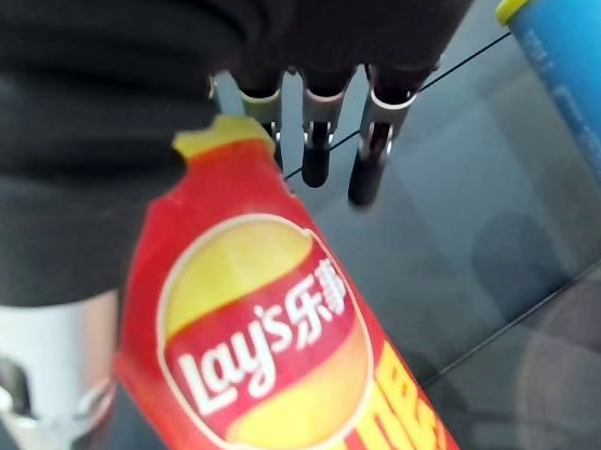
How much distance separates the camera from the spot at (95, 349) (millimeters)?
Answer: 62mm
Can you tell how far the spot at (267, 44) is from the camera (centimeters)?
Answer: 6.3cm
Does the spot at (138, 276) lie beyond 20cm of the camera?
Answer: no
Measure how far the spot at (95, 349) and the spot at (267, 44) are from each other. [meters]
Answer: 0.064m
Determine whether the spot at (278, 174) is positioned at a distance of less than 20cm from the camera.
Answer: yes
